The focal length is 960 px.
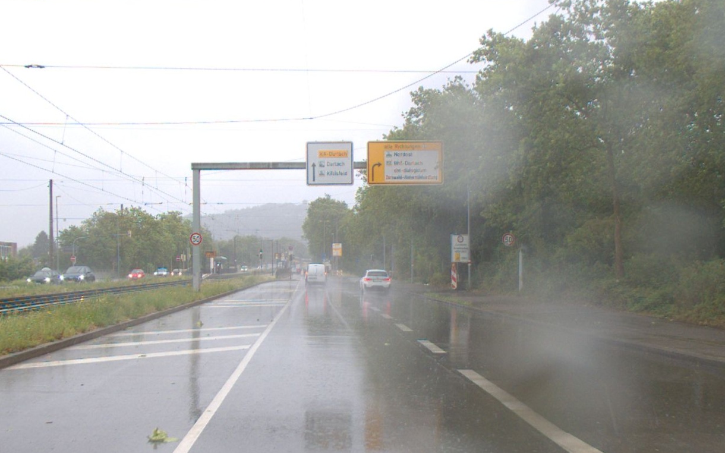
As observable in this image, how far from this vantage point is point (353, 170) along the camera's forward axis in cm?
4606

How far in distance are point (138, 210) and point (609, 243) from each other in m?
21.6

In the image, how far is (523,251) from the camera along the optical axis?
153 feet

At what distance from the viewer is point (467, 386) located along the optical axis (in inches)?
1802

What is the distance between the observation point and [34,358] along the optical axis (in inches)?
597

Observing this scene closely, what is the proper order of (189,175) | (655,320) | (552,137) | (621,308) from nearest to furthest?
(655,320) → (621,308) → (552,137) → (189,175)

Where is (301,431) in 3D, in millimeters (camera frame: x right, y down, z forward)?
(-2919, 9325, 45451)

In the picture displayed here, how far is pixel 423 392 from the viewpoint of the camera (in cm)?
4592

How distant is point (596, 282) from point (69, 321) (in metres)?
22.5

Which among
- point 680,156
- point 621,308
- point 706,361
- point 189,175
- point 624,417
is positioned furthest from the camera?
point 189,175

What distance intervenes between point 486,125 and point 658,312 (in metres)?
16.6

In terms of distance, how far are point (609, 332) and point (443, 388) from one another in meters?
25.2

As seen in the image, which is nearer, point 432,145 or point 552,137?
point 552,137

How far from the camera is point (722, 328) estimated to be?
883 inches

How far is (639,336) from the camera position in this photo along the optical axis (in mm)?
19935

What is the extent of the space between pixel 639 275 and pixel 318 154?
18.4 meters

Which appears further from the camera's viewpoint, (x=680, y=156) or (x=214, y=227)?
(x=214, y=227)

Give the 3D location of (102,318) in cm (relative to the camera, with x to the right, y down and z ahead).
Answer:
(-582, 197, 2135)

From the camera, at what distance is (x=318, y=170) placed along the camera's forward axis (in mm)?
45970

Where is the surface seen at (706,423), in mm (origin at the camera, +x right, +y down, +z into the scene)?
(3538, 1928, 9841)

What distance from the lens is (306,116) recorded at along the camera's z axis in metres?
45.9

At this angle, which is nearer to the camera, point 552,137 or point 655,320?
point 655,320

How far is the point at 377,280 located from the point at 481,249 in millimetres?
6463
